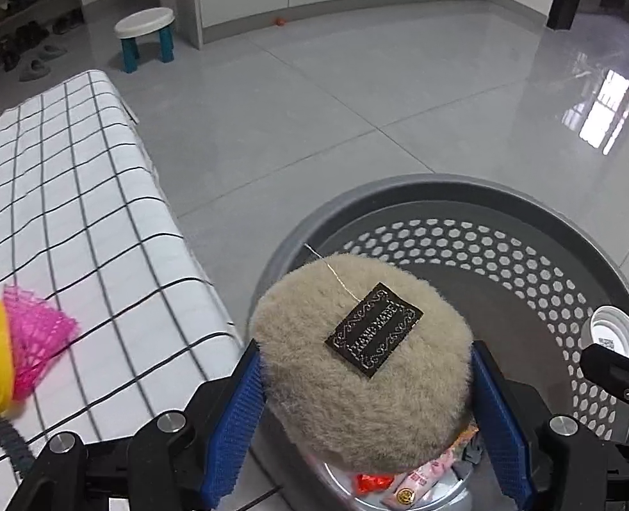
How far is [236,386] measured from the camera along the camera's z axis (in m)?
0.094

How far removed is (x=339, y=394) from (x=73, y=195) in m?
0.314

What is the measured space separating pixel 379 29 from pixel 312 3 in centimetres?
34.7

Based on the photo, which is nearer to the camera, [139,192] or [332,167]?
[139,192]

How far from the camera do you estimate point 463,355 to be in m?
0.106

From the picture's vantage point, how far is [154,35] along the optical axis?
62.92 inches

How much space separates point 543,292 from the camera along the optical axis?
0.940 feet

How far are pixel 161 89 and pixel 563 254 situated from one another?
1.399 meters

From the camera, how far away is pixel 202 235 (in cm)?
85.9

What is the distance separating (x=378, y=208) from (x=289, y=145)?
82.2 centimetres

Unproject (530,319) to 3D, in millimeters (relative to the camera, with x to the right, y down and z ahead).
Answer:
(188, 58, 306)

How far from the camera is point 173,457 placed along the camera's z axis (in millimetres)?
70

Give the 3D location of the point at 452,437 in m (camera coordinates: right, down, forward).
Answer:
(0.039, 0.054, 0.101)

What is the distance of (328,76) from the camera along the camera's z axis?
1.274m

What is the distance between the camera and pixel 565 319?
27.2cm

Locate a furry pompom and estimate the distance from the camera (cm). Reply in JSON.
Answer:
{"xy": [362, 364], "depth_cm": 10.2}

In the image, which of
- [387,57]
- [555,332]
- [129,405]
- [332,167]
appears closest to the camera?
[129,405]

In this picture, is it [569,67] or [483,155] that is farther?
[569,67]
